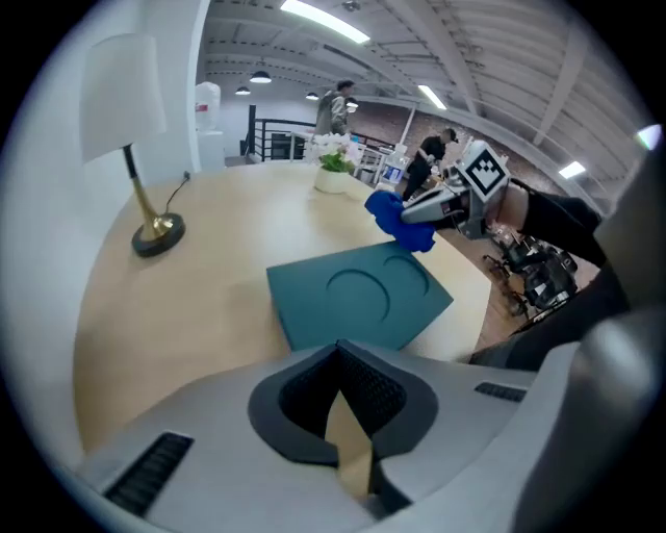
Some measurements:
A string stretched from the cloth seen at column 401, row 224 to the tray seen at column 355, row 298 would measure 18 centimeters.
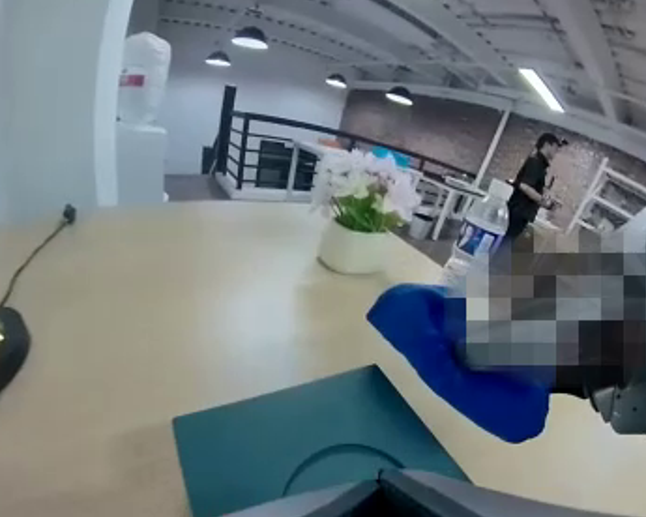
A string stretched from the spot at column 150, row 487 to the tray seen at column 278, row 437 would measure 12 centimeters.
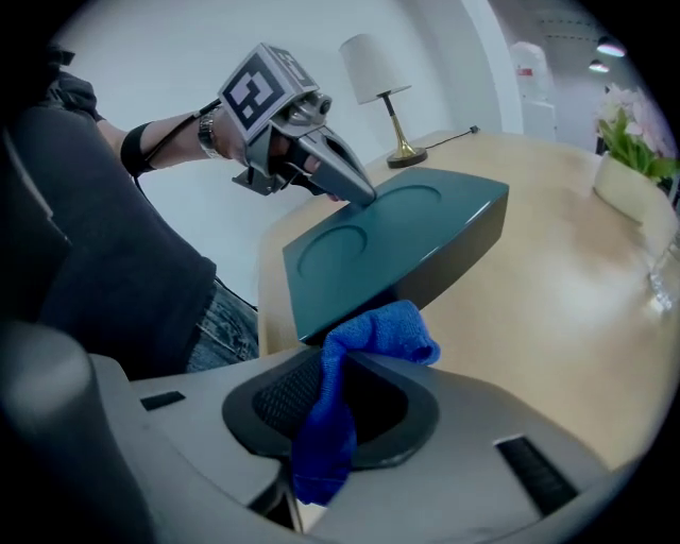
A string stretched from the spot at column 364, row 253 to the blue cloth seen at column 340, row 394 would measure 11 centimeters.
